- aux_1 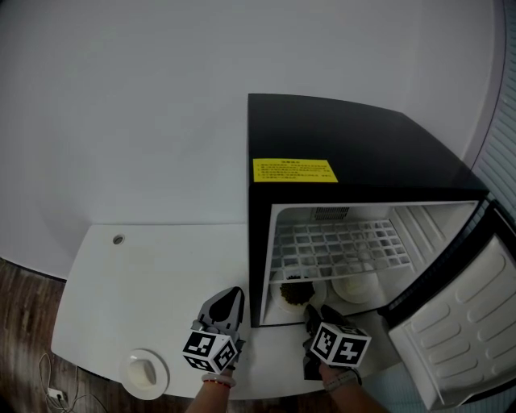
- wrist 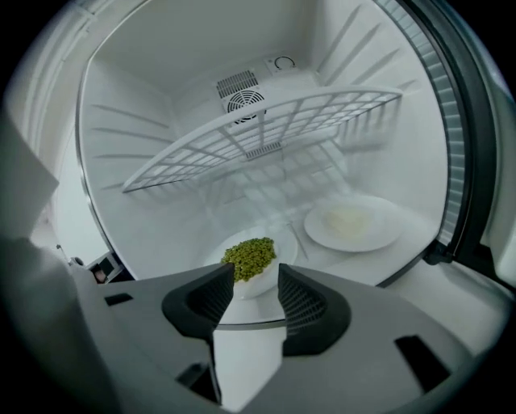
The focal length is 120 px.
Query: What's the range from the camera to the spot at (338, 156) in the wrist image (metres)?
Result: 0.237 metres
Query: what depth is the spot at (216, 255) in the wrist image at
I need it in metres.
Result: 0.204 metres
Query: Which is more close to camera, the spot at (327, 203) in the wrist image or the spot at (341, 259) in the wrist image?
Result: the spot at (341, 259) in the wrist image
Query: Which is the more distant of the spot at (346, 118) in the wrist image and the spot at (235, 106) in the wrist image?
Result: the spot at (235, 106) in the wrist image
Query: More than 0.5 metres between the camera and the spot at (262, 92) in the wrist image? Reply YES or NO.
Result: NO
